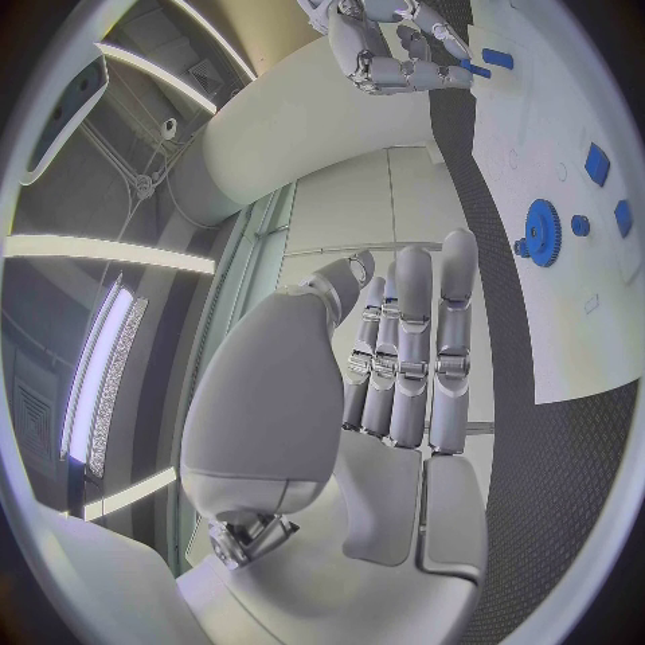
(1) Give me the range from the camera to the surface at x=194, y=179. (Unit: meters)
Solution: 1.184
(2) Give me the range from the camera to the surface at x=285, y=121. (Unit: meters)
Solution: 0.910
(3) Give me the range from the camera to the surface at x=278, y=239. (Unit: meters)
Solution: 1.811
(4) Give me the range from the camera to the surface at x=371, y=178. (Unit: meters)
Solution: 1.273
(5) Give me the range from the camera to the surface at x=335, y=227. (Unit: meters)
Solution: 1.282
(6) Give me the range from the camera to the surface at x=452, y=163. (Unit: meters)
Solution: 0.335
